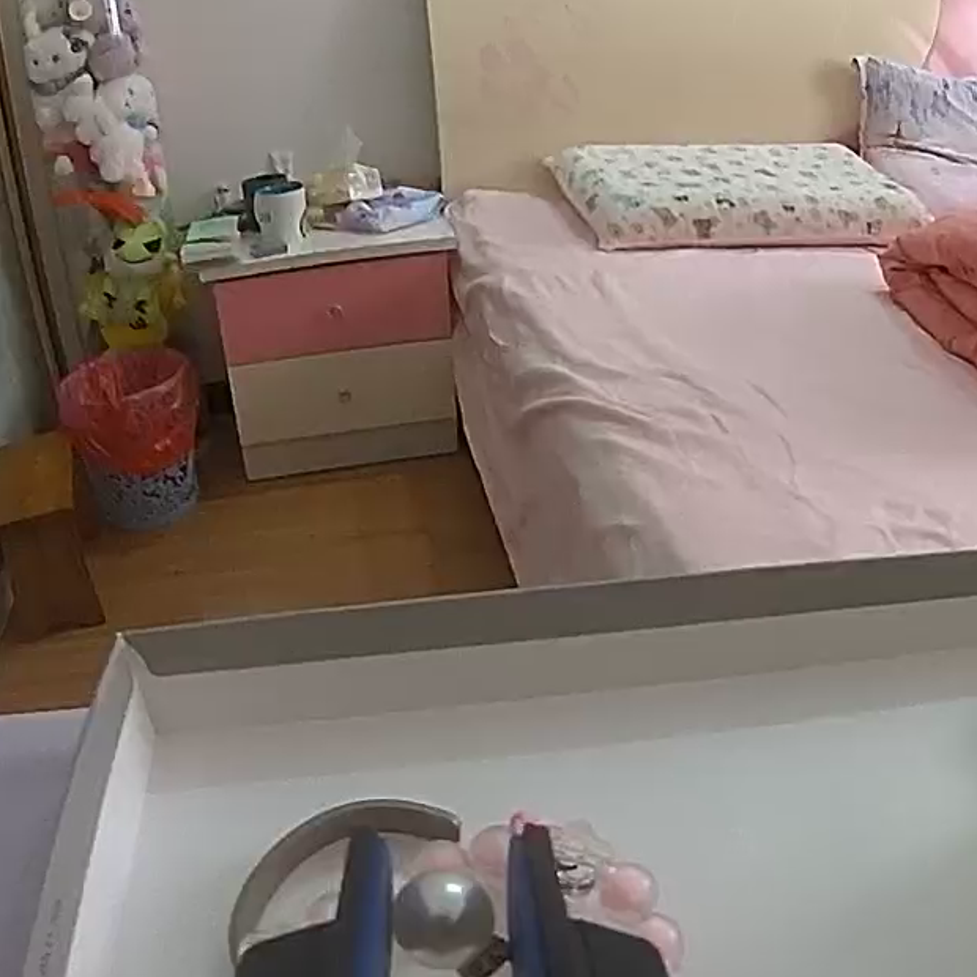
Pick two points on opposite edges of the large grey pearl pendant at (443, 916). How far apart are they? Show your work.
Physical size ≈ 1.3 cm
Edges: (443, 870), (443, 968)
Apparent size = 968 - 870 = 98 px
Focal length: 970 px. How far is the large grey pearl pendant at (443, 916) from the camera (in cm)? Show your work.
Distance from the camera = focal length × physical size / apparent size = 970 × 1.3 / 98 = 12.9 cm
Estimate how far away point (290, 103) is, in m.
1.76
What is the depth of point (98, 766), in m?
0.21
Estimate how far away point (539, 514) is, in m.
1.21
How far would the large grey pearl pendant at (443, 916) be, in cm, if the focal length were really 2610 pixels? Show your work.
Distance from the camera = focal length × physical size / apparent size = 2610 × 1.3 / 98 = 34.6 cm
